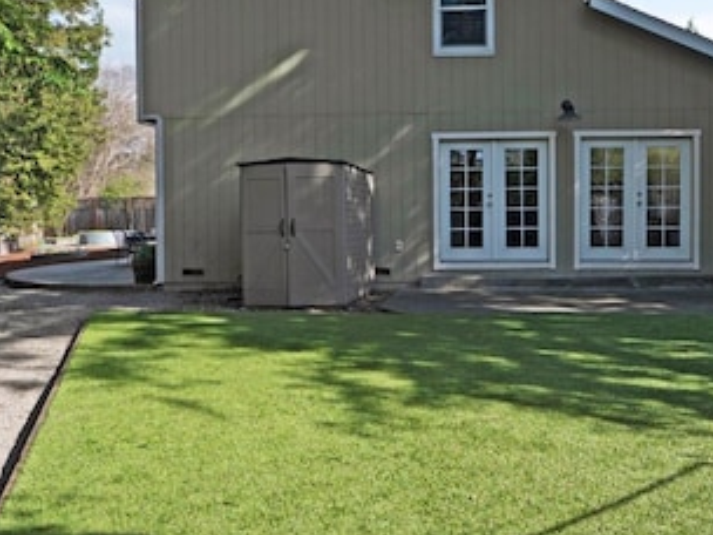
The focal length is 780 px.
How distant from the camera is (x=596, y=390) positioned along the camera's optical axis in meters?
4.93

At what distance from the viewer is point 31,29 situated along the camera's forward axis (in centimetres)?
659

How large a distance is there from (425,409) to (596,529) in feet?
6.08

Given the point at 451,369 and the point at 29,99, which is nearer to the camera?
the point at 451,369

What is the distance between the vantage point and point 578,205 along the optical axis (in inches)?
449

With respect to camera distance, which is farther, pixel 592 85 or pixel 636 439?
pixel 592 85

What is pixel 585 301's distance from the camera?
973 cm

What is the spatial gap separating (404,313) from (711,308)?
3631 millimetres

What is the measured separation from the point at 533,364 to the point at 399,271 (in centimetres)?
606

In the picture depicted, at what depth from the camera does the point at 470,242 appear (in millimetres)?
11736

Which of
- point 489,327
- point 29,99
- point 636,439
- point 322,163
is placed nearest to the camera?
point 636,439

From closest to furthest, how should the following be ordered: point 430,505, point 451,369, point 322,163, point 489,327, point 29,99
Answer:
point 430,505
point 451,369
point 489,327
point 322,163
point 29,99

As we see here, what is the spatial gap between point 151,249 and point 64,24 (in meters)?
13.7

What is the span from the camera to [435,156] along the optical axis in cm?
1170

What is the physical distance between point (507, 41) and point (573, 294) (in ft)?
13.2

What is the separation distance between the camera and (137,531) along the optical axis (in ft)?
10.2

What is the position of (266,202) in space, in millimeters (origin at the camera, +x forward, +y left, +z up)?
(9958, 1102, 828)

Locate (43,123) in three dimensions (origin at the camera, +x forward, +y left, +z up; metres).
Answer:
(20.98, 7.99, 3.77)

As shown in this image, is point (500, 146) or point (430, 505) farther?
point (500, 146)

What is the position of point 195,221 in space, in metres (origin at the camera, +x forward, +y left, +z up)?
(12.23, 2.41, 0.72)

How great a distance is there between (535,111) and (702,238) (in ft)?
10.4

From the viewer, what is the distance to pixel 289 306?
32.7ft

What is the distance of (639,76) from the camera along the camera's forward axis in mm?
11174
